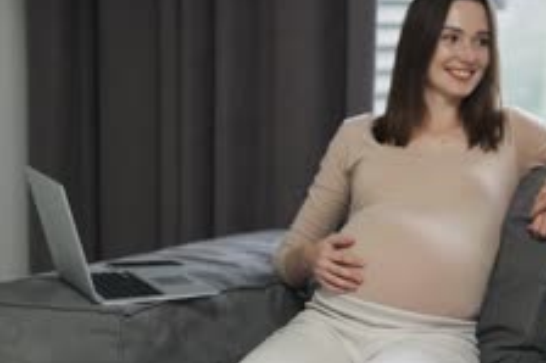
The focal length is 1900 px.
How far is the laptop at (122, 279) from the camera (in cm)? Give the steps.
Edge pixels: (25, 166), (215, 294)
Physical size ≈ 40.0 cm
Size in the image = √((215 - 25)² + (294 - 166)²) = 229 px
Distance = focal length × physical size / size in the image = 1900 × 40.0 / 229 = 331.9 cm
